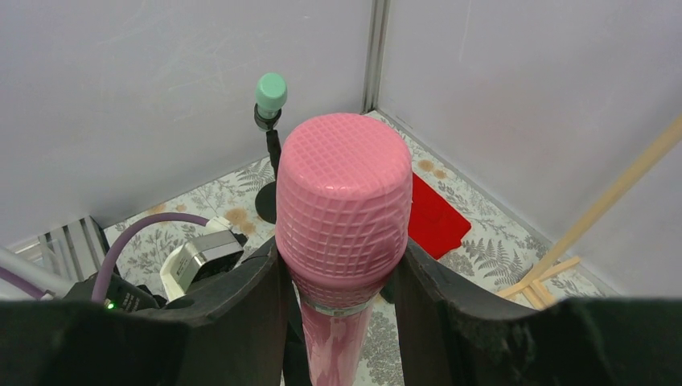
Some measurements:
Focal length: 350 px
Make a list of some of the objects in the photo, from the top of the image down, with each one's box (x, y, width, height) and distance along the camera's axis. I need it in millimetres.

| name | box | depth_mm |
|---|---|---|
| black microphone stand | [254, 105, 27, 119] | 726 |
| wooden stand | [498, 115, 184, 195] | 607 |

